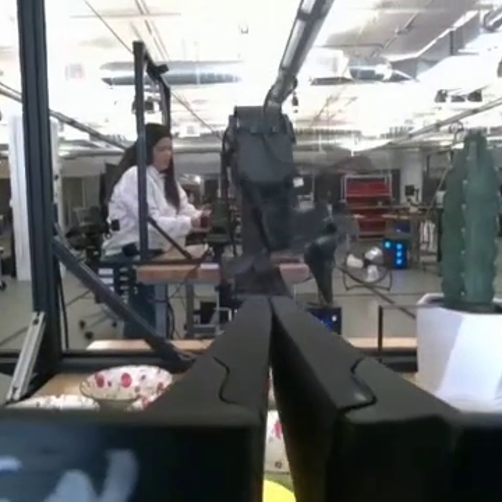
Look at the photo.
Whats the length of the cactus
Roughly is fine. Reply in plain English. Roughly 22 centimetres.
